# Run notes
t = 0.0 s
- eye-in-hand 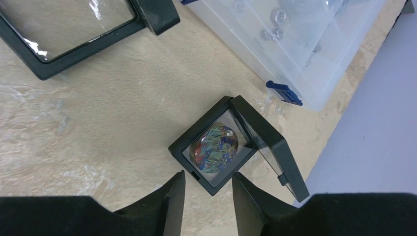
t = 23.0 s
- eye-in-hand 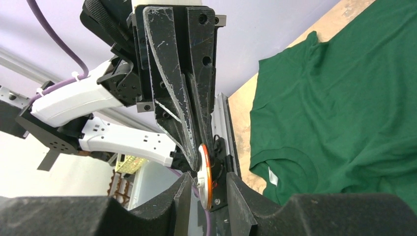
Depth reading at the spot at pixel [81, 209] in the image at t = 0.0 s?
Roughly 0.034 meters.

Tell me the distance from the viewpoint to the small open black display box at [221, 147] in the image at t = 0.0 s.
Roughly 0.186 meters.

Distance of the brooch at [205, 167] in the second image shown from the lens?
Roughly 0.131 meters.

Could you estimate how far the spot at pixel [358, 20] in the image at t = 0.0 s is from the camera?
Roughly 0.187 meters.

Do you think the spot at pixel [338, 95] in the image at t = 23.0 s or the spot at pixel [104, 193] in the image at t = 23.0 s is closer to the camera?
The spot at pixel [338, 95] in the image at t = 23.0 s.

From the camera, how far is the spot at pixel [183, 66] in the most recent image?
Roughly 0.172 meters.

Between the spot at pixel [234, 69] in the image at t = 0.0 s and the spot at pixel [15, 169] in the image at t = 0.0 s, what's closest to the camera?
The spot at pixel [15, 169] in the image at t = 0.0 s.

